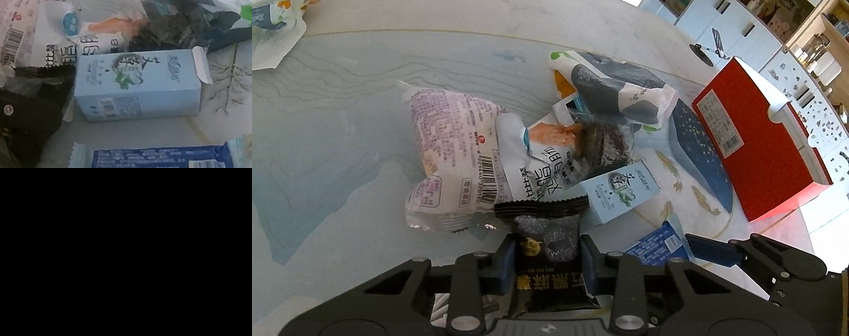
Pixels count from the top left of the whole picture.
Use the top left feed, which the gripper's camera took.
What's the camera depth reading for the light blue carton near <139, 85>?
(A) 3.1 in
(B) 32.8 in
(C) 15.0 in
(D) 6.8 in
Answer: (D) 6.8 in
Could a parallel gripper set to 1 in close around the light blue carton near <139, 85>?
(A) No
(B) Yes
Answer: (A) No
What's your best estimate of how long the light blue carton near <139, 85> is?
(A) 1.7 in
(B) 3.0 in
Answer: (B) 3.0 in
